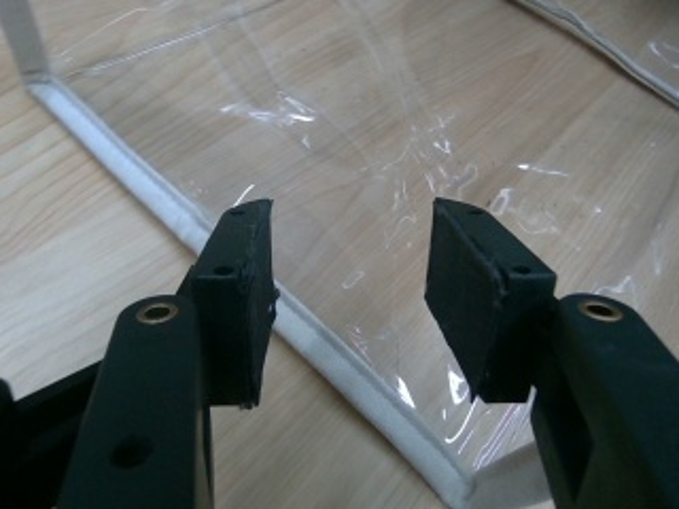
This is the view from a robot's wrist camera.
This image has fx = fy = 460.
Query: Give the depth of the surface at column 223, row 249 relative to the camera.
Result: Maybe 0.086 meters.
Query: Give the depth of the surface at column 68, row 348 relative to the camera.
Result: Maybe 0.122 meters.
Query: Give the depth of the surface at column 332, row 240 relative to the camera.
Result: Maybe 0.158 meters.
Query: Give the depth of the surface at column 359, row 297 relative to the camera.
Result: Maybe 0.149 meters.
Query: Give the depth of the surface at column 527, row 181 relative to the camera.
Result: Maybe 0.193 meters.
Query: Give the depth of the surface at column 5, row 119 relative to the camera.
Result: Maybe 0.157 meters.
